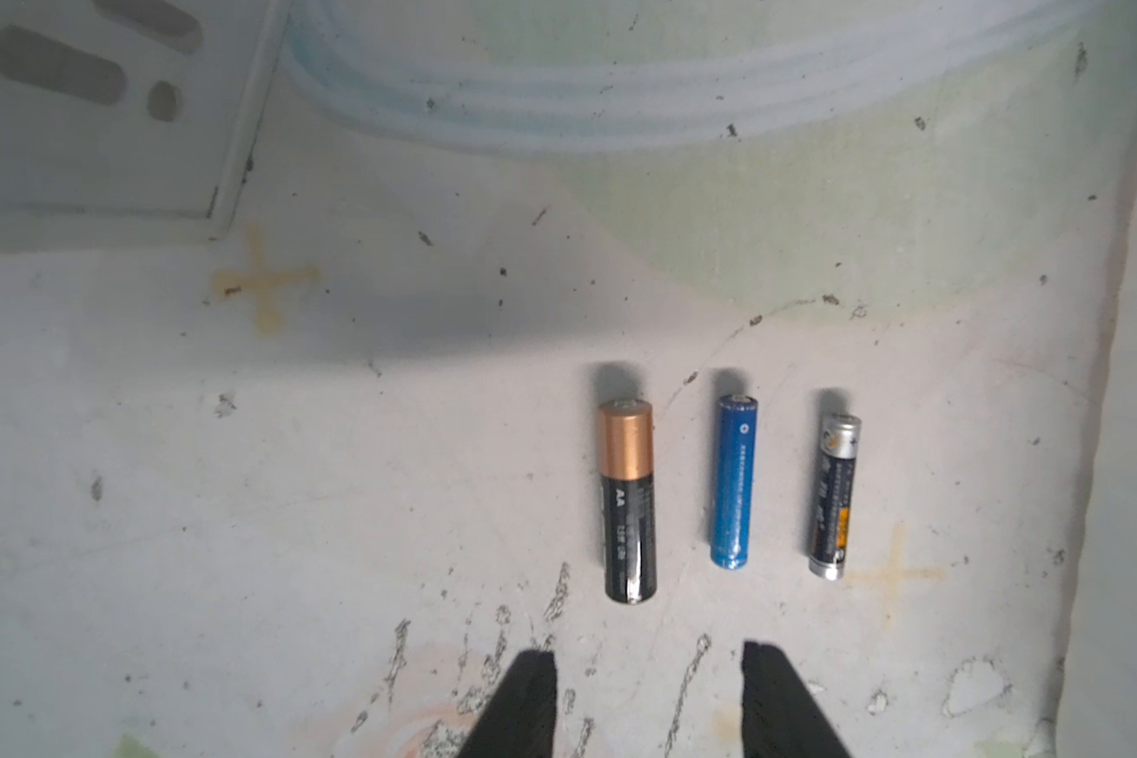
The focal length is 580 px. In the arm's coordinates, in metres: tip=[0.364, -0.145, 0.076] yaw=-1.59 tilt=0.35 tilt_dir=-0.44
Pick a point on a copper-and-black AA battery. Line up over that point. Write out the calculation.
Copper-and-black AA battery: pixel (628, 416)
Spot straight below the gripper: (620, 498)
Gap right in the picture ≈ 0.002 m
Gap up in the picture ≈ 0.019 m
Picture right, in the arm's axes = (cos(yaw), sin(yaw)) = (cos(-1.59), sin(-1.59)) = (-0.019, -1.000)
Picture up, in the arm's axes = (-sin(yaw), cos(yaw)) = (1.000, -0.019)
Move = gap right × picture right + gap up × picture up = 0.002 × (-0.019, -1.000) + 0.019 × (1.000, -0.019) = (0.019, -0.002) m
Goal = tip + move = (0.364, -0.145) + (0.019, -0.002) = (0.383, -0.147) m
Distance to move = √(0.019² + (-0.002)²) = 0.019 m
Lined up before the move (within 0.02 m)? 0.019 < 0.02, so yes
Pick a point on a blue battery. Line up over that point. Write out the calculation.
Blue battery: pixel (738, 409)
Spot straight below the gripper: (620, 498)
Gap right in the picture ≈ 0.031 m
Gap up in the picture ≈ 0.019 m
Picture right, in the arm's axes = (cos(yaw), sin(yaw)) = (cos(-1.59), sin(-1.59)) = (-0.019, -1.000)
Picture up, in the arm's axes = (-sin(yaw), cos(yaw)) = (1.000, -0.019)
Move = gap right × picture right + gap up × picture up = 0.031 × (-0.019, -1.000) + 0.019 × (1.000, -0.019) = (0.018, -0.031) m
Goal = tip + move = (0.364, -0.145) + (0.018, -0.031) = (0.382, -0.176) m
Distance to move = √(0.018² + (-0.031)²) = 0.036 m
Lined up before the move (within 0.02 m)? 0.036 ≥ 0.02, so no
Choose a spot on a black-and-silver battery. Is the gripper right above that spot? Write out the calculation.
Black-and-silver battery: pixel (842, 427)
Spot straight below the gripper: (620, 498)
Gap right in the picture ≈ 0.060 m
Gap up in the picture ≈ 0.013 m
Picture right, in the arm's axes = (cos(yaw), sin(yaw)) = (cos(-1.59), sin(-1.59)) = (-0.019, -1.000)
Picture up, in the arm's axes = (-sin(yaw), cos(yaw)) = (1.000, -0.019)
Move = gap right × picture right + gap up × picture up = 0.060 × (-0.019, -1.000) + 0.013 × (1.000, -0.019) = (0.012, -0.060) m
Goal = tip + move = (0.364, -0.145) + (0.012, -0.060) = (0.376, -0.205) m
Distance to move = √(0.012² + (-0.060)²) = 0.061 m
Lined up (within 0.02 m)? 0.061 ≥ 0.02, so no
